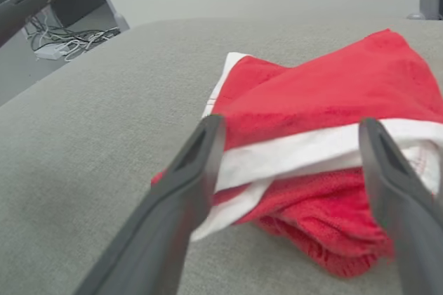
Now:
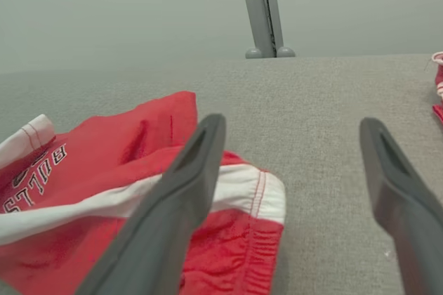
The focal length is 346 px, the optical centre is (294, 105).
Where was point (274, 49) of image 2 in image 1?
[440, 13]
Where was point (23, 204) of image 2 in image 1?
[248, 141]
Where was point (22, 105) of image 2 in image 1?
[211, 47]
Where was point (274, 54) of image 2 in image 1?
[439, 19]
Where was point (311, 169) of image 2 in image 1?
out of view
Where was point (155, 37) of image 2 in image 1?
out of view
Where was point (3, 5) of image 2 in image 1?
out of view
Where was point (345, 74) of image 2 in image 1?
out of view
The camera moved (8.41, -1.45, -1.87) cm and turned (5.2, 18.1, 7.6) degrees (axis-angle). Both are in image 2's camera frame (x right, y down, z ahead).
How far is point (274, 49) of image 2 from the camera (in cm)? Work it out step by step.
In image 1: (440, 13)
Lens distortion: small
With the camera's turn undone = (440, 13) rotated by (-5.2, -18.1, -7.6) degrees = (312, 41)
Parallax in x = 312 − 274 = 38 px
Pixels from centre = 312 − 294 = 18 px
Depth = (focal length × move right − pixels from centre × move ahead) / parallax = (346 × 8.41 − 18 × (-1.87)) / 38 = (2909.86 − (-33.66)) / 38 = 2943.52 / 38 = 77.5 cm
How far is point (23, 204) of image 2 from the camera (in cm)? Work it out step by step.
In image 1: (248, 141)
Lens distortion: too large to triangulate
Estimated depth ≈ 22.2 cm
